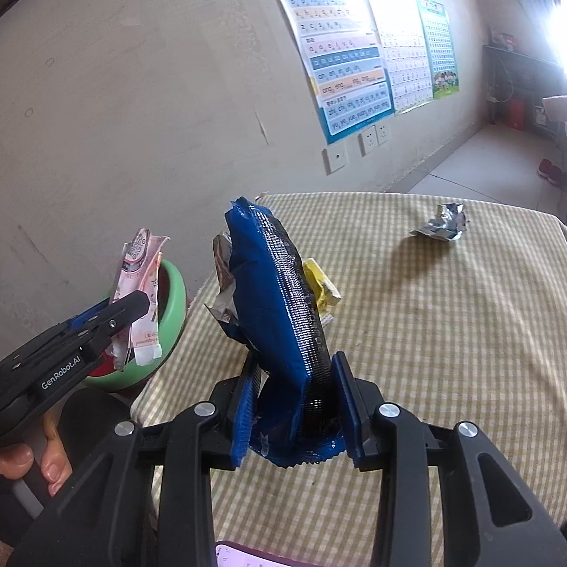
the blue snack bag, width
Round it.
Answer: 0.03 meters
